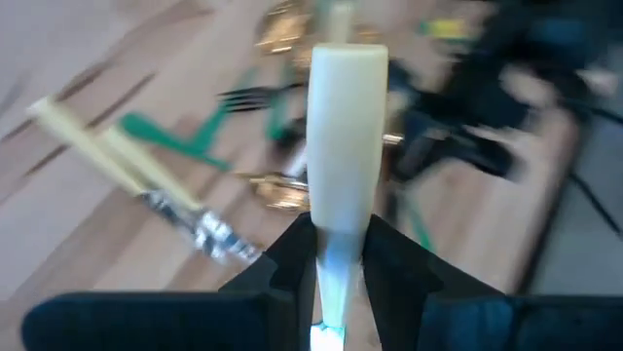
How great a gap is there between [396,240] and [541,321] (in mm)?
48

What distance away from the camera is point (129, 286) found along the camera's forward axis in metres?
0.29

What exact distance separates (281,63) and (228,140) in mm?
111

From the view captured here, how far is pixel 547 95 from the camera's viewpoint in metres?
0.58

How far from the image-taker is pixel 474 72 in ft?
0.98

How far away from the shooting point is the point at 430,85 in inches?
18.27

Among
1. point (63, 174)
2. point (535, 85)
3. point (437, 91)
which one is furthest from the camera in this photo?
point (535, 85)

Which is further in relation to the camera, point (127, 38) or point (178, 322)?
point (127, 38)

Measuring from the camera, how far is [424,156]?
0.34m

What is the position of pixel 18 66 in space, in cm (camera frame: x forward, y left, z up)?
(26.6, 24.6, 9.0)

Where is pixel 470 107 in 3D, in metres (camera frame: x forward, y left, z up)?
(0.293, -0.149, 0.061)

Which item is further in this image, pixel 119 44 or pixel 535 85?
pixel 535 85

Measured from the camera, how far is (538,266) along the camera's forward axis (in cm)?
52.0

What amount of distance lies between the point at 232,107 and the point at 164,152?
8.3cm

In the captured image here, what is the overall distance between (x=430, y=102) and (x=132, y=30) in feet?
0.98

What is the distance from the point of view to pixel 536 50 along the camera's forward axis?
274mm

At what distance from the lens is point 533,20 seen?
0.870 feet
